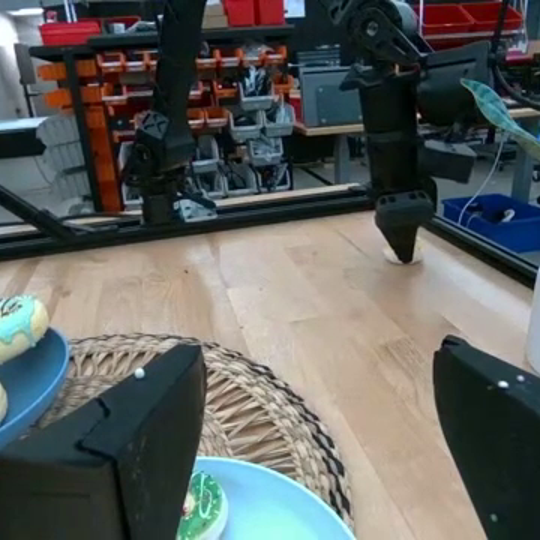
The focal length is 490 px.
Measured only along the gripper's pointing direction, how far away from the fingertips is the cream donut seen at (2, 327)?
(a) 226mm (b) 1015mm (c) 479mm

(a) 226mm

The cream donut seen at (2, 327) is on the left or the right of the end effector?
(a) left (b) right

(a) left

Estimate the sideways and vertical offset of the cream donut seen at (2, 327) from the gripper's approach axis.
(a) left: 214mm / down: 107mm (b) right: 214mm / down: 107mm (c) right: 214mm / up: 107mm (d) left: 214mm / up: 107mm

(a) left: 214mm / down: 107mm

